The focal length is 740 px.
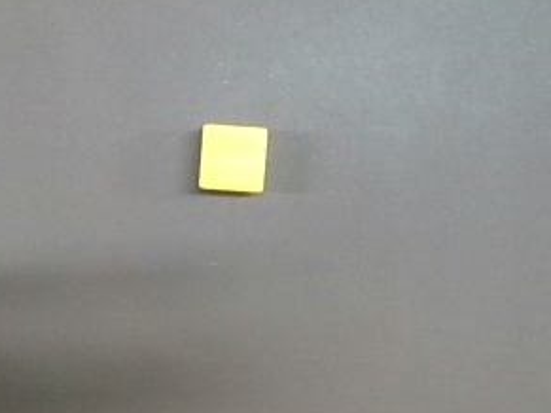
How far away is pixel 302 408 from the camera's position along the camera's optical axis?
62.9 cm

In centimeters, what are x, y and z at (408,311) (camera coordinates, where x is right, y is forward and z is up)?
(11.1, 62.8, -9.0)

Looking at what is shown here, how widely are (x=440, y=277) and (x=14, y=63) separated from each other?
397mm

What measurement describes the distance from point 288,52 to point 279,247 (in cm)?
16.0

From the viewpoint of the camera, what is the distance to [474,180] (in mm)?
623

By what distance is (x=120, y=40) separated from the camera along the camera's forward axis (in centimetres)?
60.1

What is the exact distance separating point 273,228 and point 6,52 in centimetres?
26.4

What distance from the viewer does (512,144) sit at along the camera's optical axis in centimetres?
62.2

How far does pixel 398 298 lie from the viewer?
2.055 feet

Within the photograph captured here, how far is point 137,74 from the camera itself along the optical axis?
60.3 cm

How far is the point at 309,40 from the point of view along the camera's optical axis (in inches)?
23.94

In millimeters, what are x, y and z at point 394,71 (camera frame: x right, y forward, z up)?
(96, 613, 109)

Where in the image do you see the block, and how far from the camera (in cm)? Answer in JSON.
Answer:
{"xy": [235, 158], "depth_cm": 56.9}

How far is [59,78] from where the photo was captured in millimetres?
600

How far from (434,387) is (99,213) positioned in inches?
12.72
